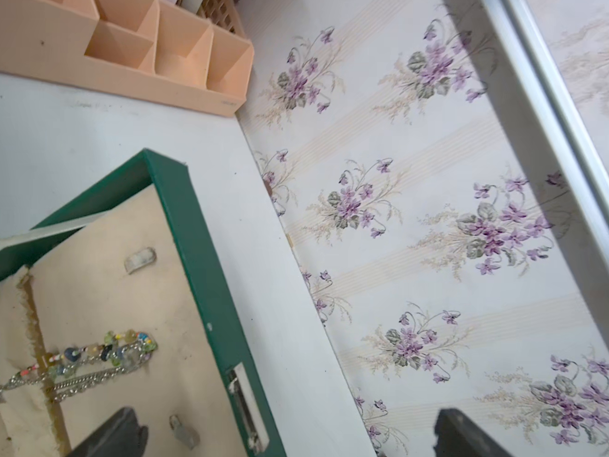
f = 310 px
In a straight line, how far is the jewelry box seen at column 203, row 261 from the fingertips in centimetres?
8
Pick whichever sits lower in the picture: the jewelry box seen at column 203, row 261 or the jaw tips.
the jaw tips
